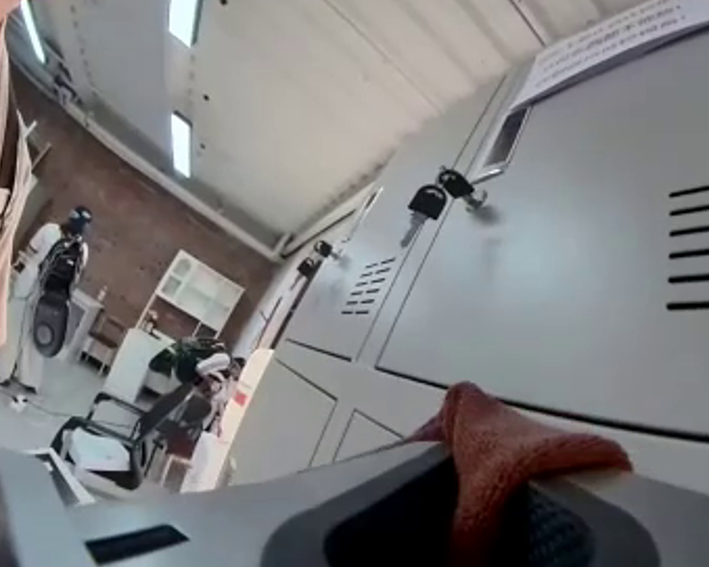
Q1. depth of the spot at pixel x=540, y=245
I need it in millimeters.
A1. ~141 millimeters

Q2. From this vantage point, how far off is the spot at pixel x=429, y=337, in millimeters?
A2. ~183 millimeters

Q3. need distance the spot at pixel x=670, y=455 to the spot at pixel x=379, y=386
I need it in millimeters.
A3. ~168 millimeters

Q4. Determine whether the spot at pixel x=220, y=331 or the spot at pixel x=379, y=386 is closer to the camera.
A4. the spot at pixel x=379, y=386

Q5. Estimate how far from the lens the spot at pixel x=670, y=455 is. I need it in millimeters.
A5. ~51 millimeters

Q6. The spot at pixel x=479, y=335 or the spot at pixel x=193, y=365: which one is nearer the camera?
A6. the spot at pixel x=479, y=335

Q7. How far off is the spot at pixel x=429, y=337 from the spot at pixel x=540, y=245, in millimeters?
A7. ~84 millimeters

